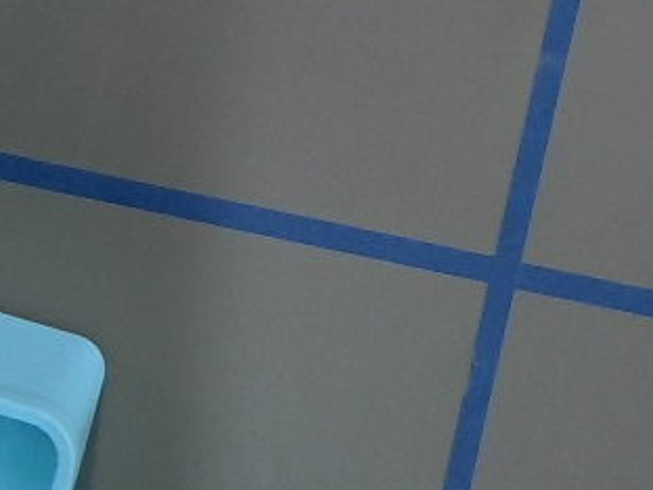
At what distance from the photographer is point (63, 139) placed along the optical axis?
35.2 centimetres

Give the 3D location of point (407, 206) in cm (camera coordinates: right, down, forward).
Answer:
(3.0, -1.5, 36.2)

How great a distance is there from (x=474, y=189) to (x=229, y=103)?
0.315 feet

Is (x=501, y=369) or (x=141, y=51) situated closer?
(x=141, y=51)

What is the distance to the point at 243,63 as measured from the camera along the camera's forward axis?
0.351 meters

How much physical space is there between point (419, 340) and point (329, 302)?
3.7cm

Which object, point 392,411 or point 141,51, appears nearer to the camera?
point 141,51

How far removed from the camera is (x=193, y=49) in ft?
1.145

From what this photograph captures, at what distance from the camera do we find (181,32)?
34.8 centimetres

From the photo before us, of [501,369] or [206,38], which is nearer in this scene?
[206,38]

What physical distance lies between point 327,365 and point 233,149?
0.088m

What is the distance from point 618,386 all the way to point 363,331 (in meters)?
0.098

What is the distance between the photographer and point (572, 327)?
1.218ft

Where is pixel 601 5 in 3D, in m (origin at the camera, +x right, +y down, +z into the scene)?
(0.101, -0.088, 0.353)

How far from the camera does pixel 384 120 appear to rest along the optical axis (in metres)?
0.356

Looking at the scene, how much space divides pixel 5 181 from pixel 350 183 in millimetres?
129

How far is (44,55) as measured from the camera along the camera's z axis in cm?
34.7

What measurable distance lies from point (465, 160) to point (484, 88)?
1.07 inches

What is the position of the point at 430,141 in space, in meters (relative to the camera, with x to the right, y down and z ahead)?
(0.038, -0.038, 0.358)

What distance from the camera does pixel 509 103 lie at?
357 mm

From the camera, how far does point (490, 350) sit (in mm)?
371
